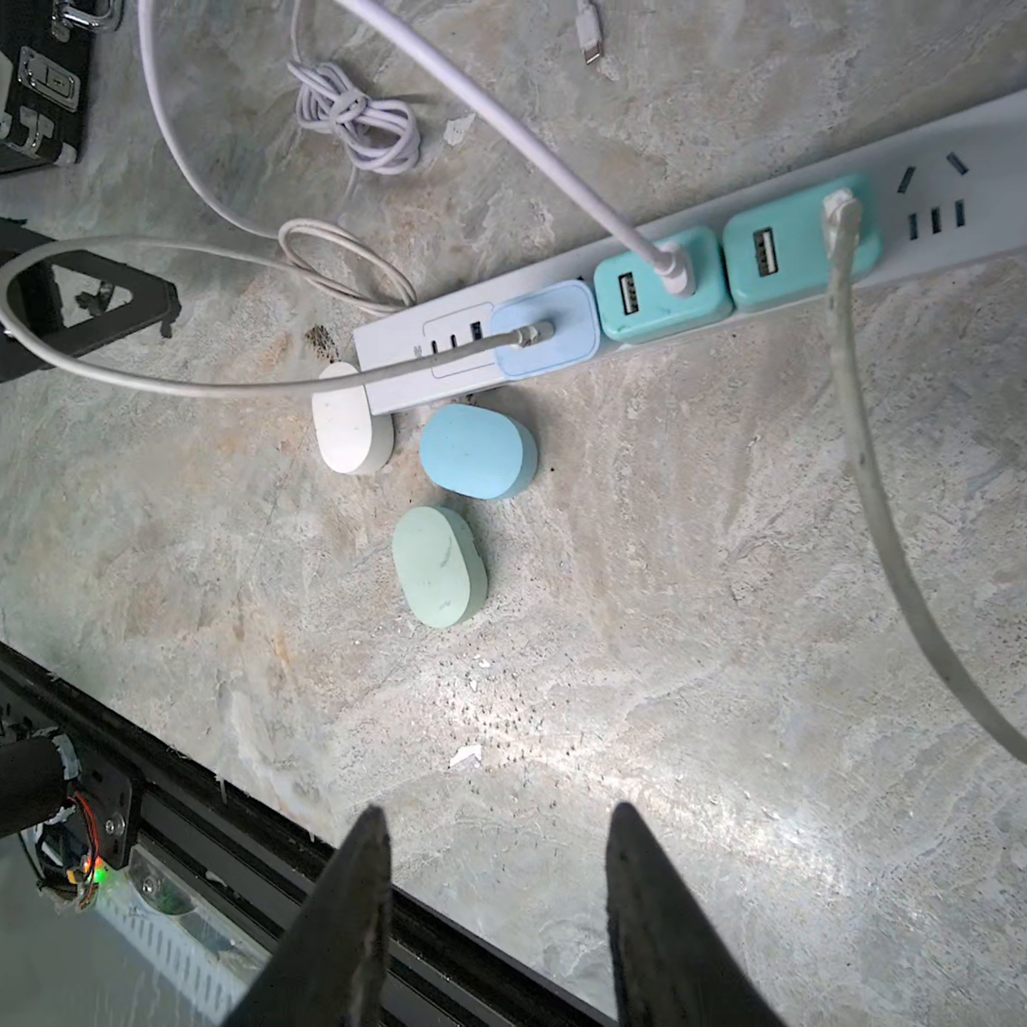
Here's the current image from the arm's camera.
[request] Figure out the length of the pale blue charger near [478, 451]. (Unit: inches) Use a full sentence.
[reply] Measured along its longest side, the pale blue charger near [478, 451] is about 2.4 inches.
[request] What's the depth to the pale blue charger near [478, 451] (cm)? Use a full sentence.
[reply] Seen from the camera, the pale blue charger near [478, 451] lies at a depth of 27.7 centimetres.
